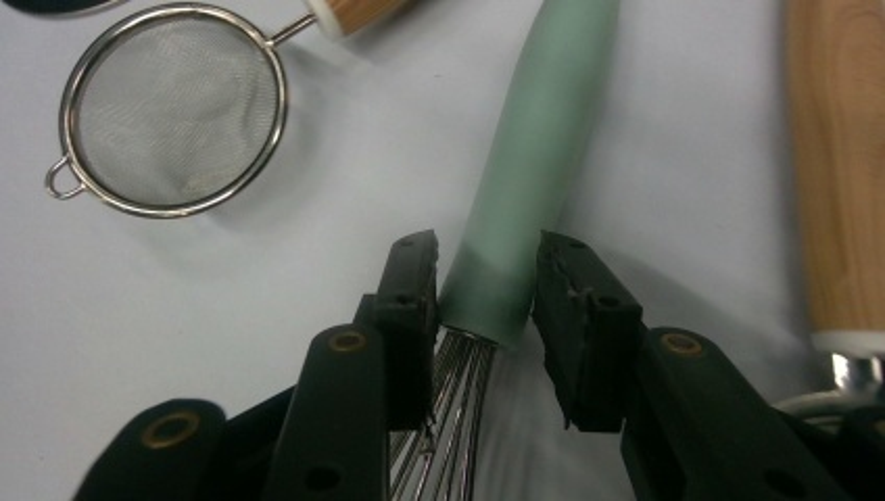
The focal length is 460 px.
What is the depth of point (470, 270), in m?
0.095
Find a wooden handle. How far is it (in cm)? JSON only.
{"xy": [343, 24], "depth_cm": 14.0}
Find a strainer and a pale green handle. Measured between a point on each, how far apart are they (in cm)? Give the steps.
Strainer: pixel (174, 115), depth ≈ 17.2 cm
Pale green handle: pixel (554, 94), depth ≈ 10.4 cm
Difference across the image ≈ 12.9 cm
Depth difference = 17.2 - 10.4 = 6.8 cm
Straight-line distance = √(difference across the image² + depth difference²) = √(12.9² + 6.8²) = 14.6 cm
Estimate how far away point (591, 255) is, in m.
0.088
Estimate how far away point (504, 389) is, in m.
0.113
